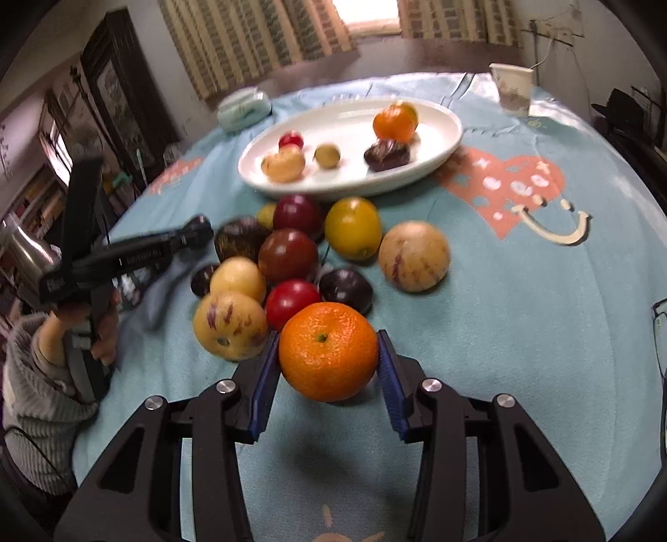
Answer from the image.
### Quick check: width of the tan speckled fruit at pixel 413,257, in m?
0.040 m.

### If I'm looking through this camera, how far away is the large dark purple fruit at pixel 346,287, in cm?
13.8 cm.

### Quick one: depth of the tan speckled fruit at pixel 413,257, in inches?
5.1 in.

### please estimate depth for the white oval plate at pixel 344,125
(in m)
0.328 m.

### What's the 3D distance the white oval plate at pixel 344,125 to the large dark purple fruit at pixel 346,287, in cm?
29.1 cm.

